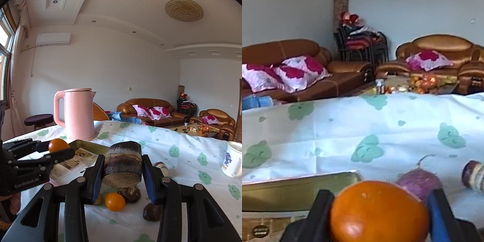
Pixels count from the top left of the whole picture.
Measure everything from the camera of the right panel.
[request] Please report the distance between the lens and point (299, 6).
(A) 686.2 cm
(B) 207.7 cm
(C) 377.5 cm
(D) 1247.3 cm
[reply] C
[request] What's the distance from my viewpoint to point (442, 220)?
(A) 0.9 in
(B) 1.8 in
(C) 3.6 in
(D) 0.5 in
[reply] C
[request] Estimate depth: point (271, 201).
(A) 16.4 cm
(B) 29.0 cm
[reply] B
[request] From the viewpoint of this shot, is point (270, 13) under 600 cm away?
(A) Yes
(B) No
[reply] A
